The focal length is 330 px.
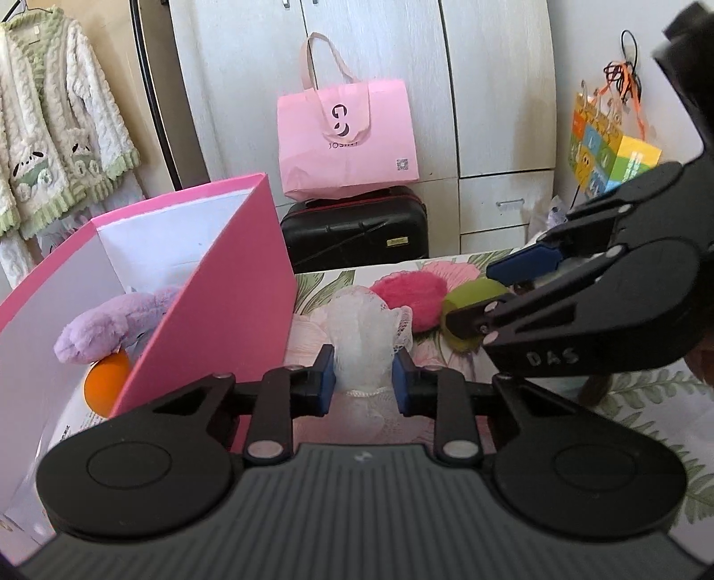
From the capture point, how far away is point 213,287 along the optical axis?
0.464ft

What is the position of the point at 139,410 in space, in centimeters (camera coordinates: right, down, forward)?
(-5.4, 3.3, 6.3)

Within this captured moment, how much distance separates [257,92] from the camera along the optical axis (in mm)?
739

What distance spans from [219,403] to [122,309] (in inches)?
6.95

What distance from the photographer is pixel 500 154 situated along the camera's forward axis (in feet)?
2.862

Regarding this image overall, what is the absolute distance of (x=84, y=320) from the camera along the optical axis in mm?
166

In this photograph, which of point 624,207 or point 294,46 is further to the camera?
point 294,46

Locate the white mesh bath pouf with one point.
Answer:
[363,343]

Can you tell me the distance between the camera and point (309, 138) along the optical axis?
719 millimetres

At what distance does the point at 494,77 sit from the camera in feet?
2.442

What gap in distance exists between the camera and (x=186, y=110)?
932mm

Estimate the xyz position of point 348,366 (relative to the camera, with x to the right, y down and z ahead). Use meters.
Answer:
(-0.005, 0.040, 0.143)

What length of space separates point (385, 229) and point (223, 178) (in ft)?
1.605

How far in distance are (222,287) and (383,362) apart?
8.3 centimetres

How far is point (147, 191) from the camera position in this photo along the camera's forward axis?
3.122ft

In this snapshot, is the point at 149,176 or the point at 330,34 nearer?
the point at 330,34

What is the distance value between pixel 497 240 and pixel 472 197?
0.189m

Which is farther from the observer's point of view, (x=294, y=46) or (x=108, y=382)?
(x=294, y=46)

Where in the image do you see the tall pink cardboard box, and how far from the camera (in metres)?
[222,285], 0.151 metres
